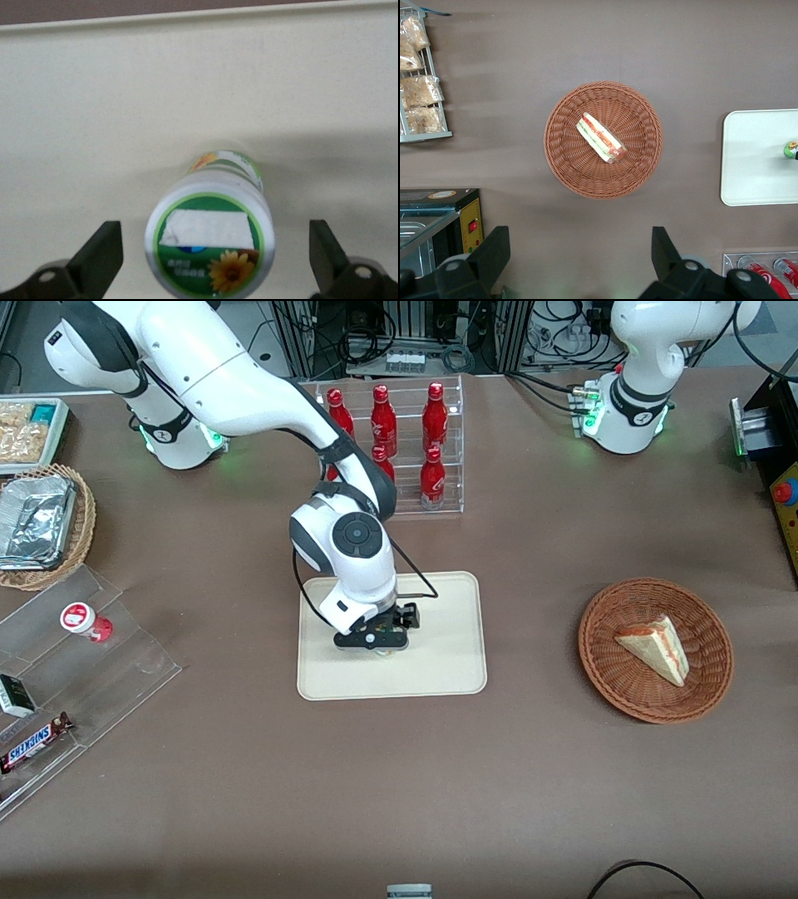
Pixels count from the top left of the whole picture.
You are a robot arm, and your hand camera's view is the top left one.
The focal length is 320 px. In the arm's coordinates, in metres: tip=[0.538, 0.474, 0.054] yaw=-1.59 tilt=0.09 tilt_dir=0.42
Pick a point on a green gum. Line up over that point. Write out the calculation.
Green gum: at (209, 245)
Spot straight below the gripper: (217, 222)
Offset right in the image ≈ 0.000 m
Offset up in the image ≈ 0.001 m
Image right, in the arm's axes = (cos(yaw), sin(yaw)) = (cos(-1.59), sin(-1.59)) = (-0.019, -1.000)
Image up, in the arm's axes = (-sin(yaw), cos(yaw)) = (1.000, -0.019)
Move = offset right × image right + offset up × image up = 0.000 × (-0.019, -1.000) + 0.001 × (1.000, -0.019) = (0.001, 0.000) m
New position = tip + move = (0.538, 0.474) + (0.001, 0.000) = (0.539, 0.474) m
Distance to move = √(0.001² + 0.000²) = 0.001 m
Lined up already (within 0.02 m)? 0.001 < 0.02, so yes
